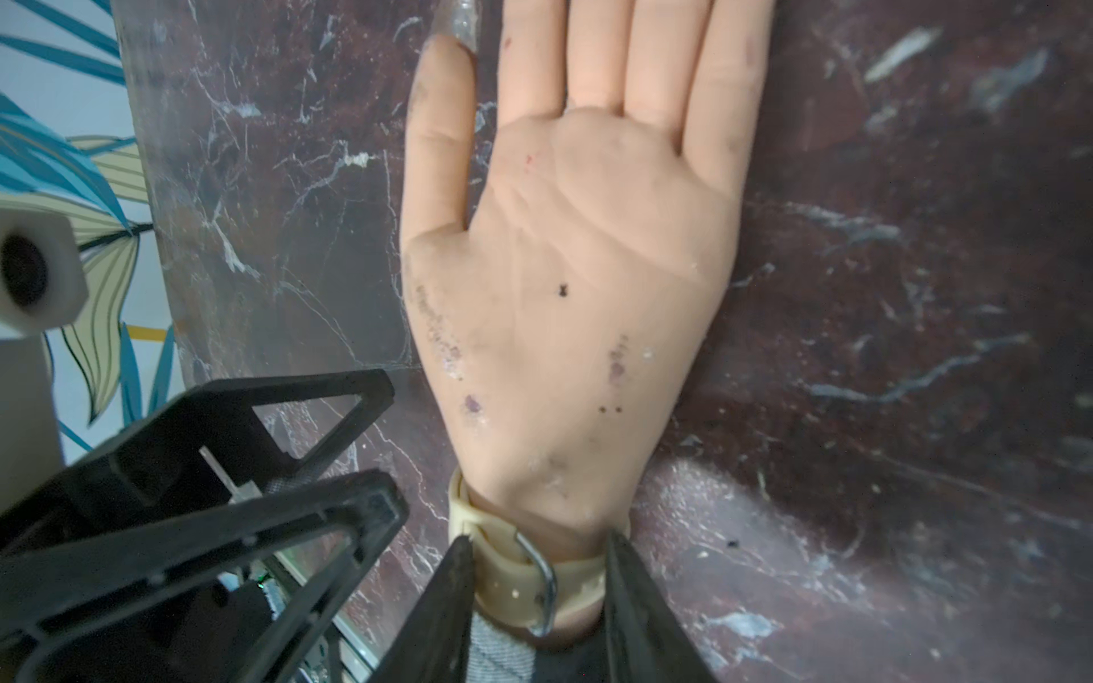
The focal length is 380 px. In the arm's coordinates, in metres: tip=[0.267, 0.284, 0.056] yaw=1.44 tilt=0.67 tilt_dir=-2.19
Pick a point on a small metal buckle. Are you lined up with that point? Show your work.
Small metal buckle: at (548, 596)
Where the gripper would land if lowered straight down: (539, 554)
Gap right in the image ≈ 0.005 m
Gap up in the image ≈ -0.003 m
Image right, in the arm's axes = (cos(yaw), sin(yaw)) = (cos(1.44), sin(1.44)) = (0.130, 0.991)
Image up, in the arm's axes = (-sin(yaw), cos(yaw)) = (-0.991, 0.130)
Move = gap right * image right + gap up * image up = 0.005 * (0.130, 0.991) + (-0.003) * (-0.991, 0.130) = (0.004, 0.005) m
Target = tip + move = (0.267, 0.284) + (0.004, 0.005) = (0.271, 0.289) m
Length of the move = sqrt(0.004^2 + 0.005^2) = 0.006 m
Lined up (within 0.02 m)? 0.006 < 0.02, so yes
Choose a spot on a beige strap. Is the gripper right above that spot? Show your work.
Beige strap: at (510, 584)
Where the gripper would land if lowered straight down: (539, 554)
Gap right in the image ≈ -0.002 m
Gap up in the image ≈ -0.002 m
Image right, in the arm's axes = (cos(yaw), sin(yaw)) = (cos(1.44), sin(1.44)) = (0.130, 0.991)
Image up, in the arm's axes = (-sin(yaw), cos(yaw)) = (-0.991, 0.130)
Move = gap right * image right + gap up * image up = -0.002 * (0.130, 0.991) + (-0.002) * (-0.991, 0.130) = (0.002, -0.002) m
Target = tip + move = (0.267, 0.284) + (0.002, -0.002) = (0.269, 0.282) m
Length of the move = sqrt(0.002^2 + (-0.002)^2) = 0.003 m
Lined up (within 0.02 m)? 0.003 < 0.02, so yes
